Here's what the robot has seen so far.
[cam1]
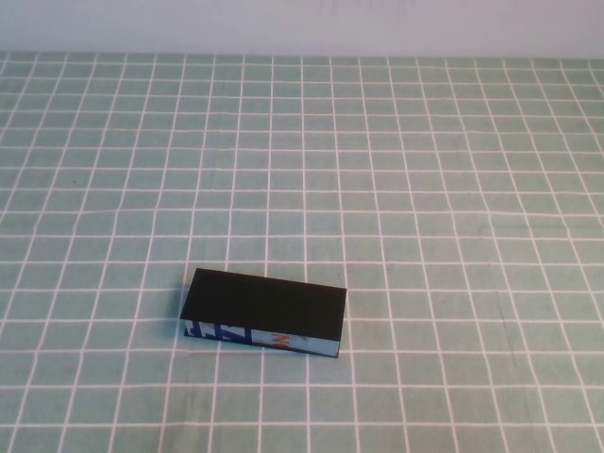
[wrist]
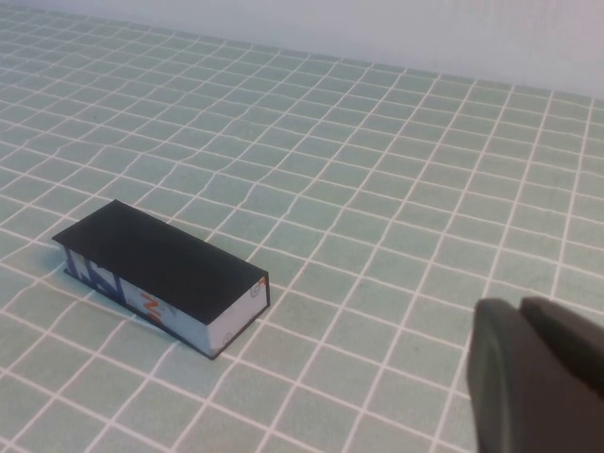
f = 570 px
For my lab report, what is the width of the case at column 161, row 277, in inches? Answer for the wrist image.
3.0
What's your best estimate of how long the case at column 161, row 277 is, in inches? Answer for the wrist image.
6.8
